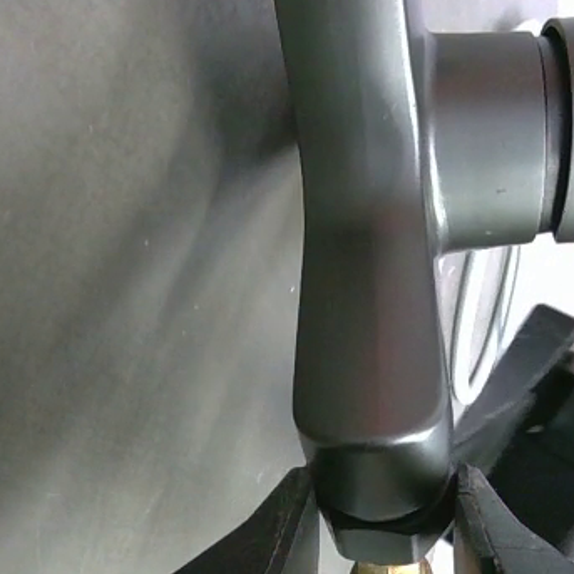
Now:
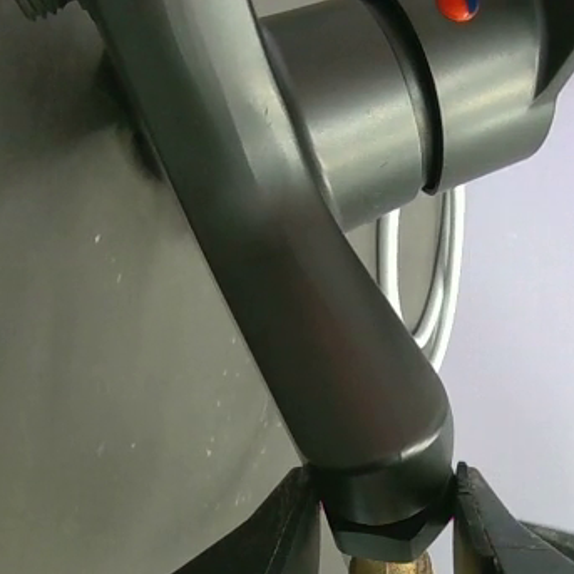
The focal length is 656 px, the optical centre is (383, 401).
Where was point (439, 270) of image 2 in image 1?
[495, 323]
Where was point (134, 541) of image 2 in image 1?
hidden
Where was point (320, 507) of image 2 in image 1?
on the gripper
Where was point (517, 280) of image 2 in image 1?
hidden
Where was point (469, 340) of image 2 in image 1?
hidden
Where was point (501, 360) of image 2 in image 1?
hidden
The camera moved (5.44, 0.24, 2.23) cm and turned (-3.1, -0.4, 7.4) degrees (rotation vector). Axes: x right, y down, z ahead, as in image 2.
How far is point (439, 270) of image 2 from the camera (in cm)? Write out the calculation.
Same point in image 1: (495, 323)
Lens distortion: small
Corrected for the turn = (495, 323) rotated by (3.1, 0.4, -7.4) degrees = (487, 272)
Disparity in x = 487 - 439 = 48 px
Pixels from centre = 487 - 383 = 104 px
Depth = (focal length × move right - pixels from centre × move ahead) / disparity = (656 × 5.44 - 104 × 2.23) / 48 = (3568.64 - 231.92) / 48 = 3336.72 / 48 = 69.5 cm
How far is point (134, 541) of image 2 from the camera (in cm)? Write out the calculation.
Same point in image 1: hidden, so can't triangulate
Depth by eye ≈ 24.4 cm
